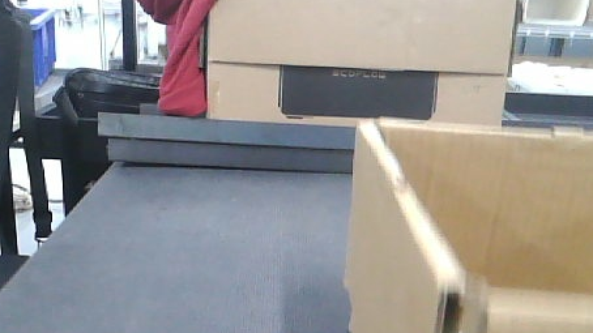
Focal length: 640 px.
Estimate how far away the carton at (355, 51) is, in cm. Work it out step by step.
Real span ≈ 44.8 cm
Opposite edges: (208, 45), (509, 58)
Span in the image = √((509 - 208)² + (58 - 45)²) = 301 px
Distance from the camera = focal length · real span / span in the image = 640 · 44.8 / 301 = 95.3 cm
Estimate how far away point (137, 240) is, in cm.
75.5
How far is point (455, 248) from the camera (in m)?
0.536
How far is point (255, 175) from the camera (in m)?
0.980
